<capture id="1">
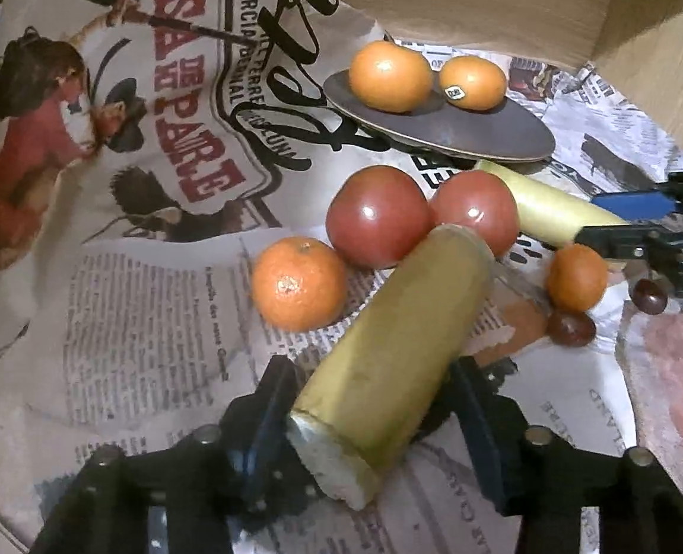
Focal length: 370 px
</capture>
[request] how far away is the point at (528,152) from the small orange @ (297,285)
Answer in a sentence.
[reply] In the real scene, the small orange @ (297,285) and the point at (528,152) are separated by 21.8 cm, point to point.
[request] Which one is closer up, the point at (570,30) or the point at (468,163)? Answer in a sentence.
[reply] When the point at (570,30) and the point at (468,163) are compared by distance to the camera, the closer is the point at (468,163).
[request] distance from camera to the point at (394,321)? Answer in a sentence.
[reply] From the lens, the point at (394,321) is about 11.0 cm away.
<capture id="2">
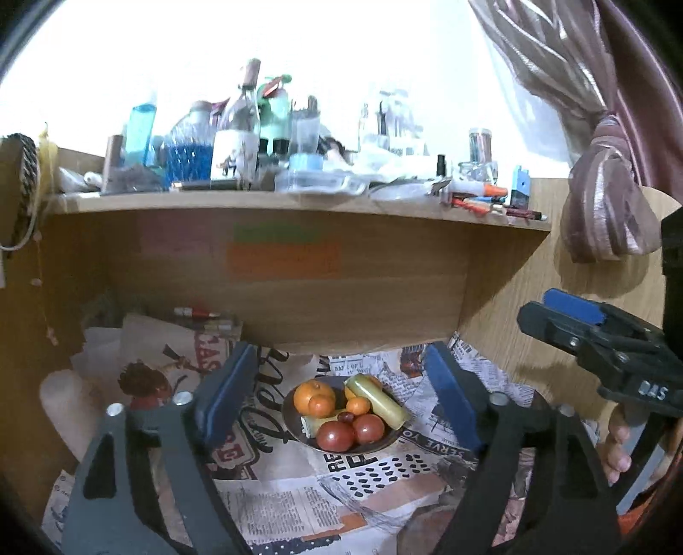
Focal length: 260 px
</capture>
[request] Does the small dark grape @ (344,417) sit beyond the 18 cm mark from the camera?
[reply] Yes.
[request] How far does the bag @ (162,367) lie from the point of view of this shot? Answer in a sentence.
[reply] The z-distance from the camera to the bag @ (162,367) is 30.8 cm.
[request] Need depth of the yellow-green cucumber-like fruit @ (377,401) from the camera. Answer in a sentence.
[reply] The distance between the lens and the yellow-green cucumber-like fruit @ (377,401) is 35.5 cm.
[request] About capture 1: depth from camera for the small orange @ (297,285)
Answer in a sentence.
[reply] The distance between the camera and the small orange @ (297,285) comes out to 12.7 cm.
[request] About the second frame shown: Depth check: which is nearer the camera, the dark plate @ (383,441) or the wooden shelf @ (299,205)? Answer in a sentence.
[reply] Comparing the dark plate @ (383,441) and the wooden shelf @ (299,205), the smaller distance from the camera belongs to the wooden shelf.
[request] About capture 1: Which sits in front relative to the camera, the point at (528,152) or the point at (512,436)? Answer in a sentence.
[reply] Of the point at (512,436) and the point at (528,152), the one nearer the lens is the point at (512,436).
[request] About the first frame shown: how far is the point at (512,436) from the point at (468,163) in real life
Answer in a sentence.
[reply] Going straight from the point at (468,163) to the point at (512,436) covers 20.0 cm.
